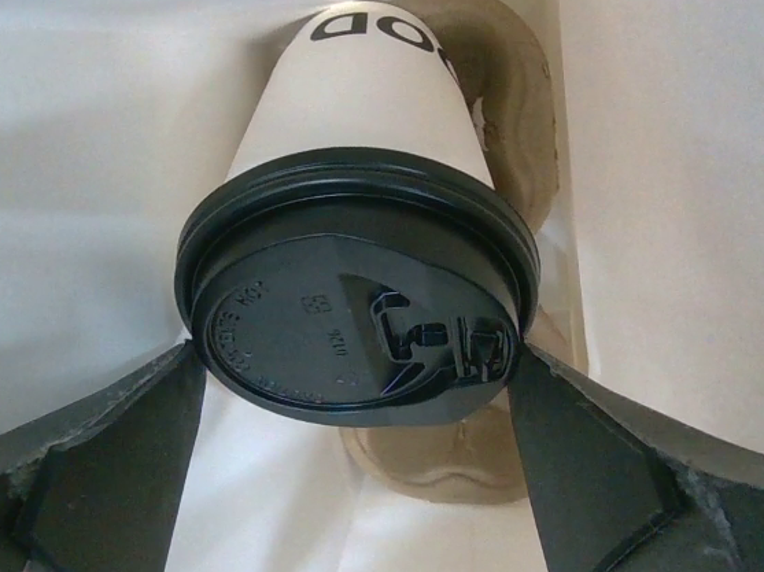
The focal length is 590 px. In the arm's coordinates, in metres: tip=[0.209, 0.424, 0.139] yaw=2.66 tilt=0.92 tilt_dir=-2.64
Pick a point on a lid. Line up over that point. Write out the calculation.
Lid: pixel (357, 286)
Spot straight below the gripper: (354, 355)
Offset right in the picture ≈ -0.011 m
Offset up in the picture ≈ 0.021 m
Picture right, in the arm's axes = (cos(yaw), sin(yaw)) = (cos(2.66), sin(2.66)) = (-0.886, 0.463)
Picture up, in the arm's axes = (-sin(yaw), cos(yaw)) = (-0.463, -0.886)
Move = offset right · picture right + offset up · picture up = -0.011 · (-0.886, 0.463) + 0.021 · (-0.463, -0.886) = (0.000, -0.024) m
Target = tip + move = (0.209, 0.424) + (0.000, -0.024) = (0.209, 0.400) m
Length of the move = √(0.000² + (-0.024)²) = 0.024 m
Lined up to begin with (within 0.02 m)? 0.024 ≥ 0.02, so no
